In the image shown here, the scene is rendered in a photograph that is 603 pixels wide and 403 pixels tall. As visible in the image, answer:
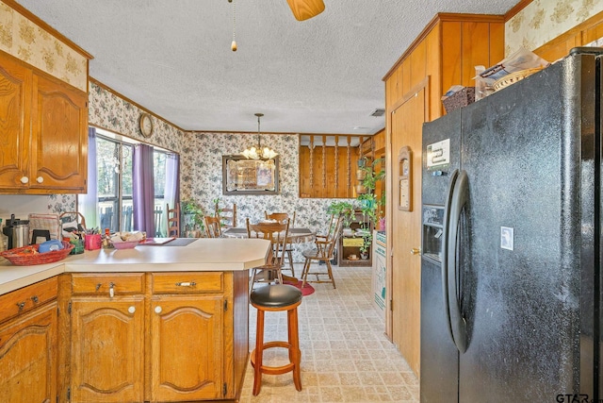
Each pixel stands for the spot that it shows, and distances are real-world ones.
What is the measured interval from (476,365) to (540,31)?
5.79 ft

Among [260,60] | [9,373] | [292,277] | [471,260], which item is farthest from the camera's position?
[292,277]

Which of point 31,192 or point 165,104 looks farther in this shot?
point 165,104

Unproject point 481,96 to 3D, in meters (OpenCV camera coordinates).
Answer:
(0.78, -0.45, 1.33)

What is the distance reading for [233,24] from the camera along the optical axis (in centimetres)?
201

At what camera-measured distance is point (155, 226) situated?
16.0 feet

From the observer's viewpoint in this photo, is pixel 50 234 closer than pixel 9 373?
No

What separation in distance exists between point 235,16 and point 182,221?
164 inches

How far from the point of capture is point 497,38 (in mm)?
1964

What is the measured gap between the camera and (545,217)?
80cm

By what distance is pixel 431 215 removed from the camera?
1.54m

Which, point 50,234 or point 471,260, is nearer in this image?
point 471,260

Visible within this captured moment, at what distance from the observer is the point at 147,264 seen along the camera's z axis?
5.71 feet

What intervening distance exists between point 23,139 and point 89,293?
38.7 inches

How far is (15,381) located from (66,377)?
32 centimetres

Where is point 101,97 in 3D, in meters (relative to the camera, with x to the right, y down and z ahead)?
(-2.03, -1.05, 3.11)

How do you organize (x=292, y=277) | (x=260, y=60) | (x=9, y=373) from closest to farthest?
(x=9, y=373) → (x=260, y=60) → (x=292, y=277)

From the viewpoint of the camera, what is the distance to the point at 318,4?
1.15m

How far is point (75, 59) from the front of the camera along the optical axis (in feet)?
7.74

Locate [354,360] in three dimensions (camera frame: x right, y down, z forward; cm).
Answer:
(42, 125, 243)

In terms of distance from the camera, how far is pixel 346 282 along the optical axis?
4574mm

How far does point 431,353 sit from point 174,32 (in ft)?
8.17

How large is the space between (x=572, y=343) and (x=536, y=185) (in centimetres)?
40
